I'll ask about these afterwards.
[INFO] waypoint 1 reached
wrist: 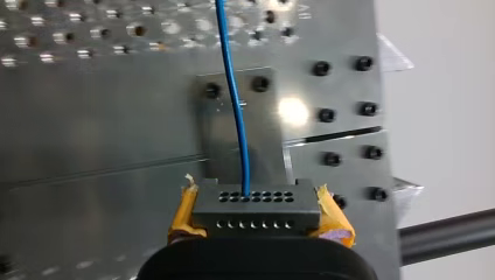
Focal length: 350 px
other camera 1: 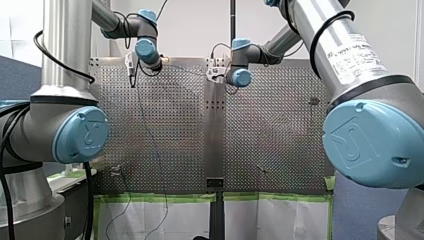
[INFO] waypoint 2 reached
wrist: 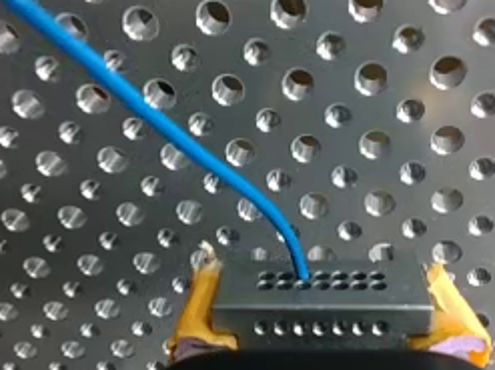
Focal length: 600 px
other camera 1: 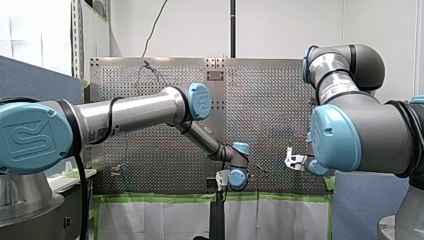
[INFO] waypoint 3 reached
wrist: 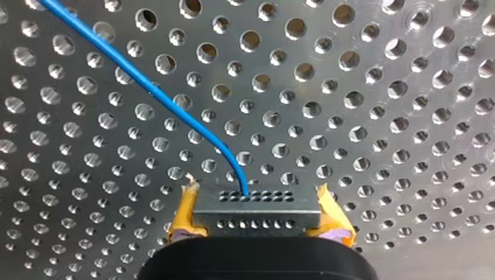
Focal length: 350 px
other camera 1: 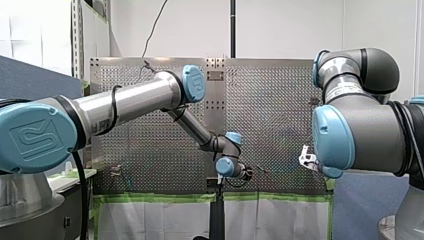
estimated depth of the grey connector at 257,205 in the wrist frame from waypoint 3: 112 millimetres
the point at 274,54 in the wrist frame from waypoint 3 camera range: 160 millimetres
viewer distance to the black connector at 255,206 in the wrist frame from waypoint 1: 114 millimetres
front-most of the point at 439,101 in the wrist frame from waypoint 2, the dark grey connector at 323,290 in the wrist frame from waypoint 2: The dark grey connector at 323,290 in the wrist frame from waypoint 2
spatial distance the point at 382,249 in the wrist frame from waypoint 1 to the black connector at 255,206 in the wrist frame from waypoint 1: 172 millimetres
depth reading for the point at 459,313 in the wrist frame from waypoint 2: 113 millimetres
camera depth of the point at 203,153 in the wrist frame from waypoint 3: 189 millimetres
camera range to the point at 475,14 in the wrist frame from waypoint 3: 146 millimetres
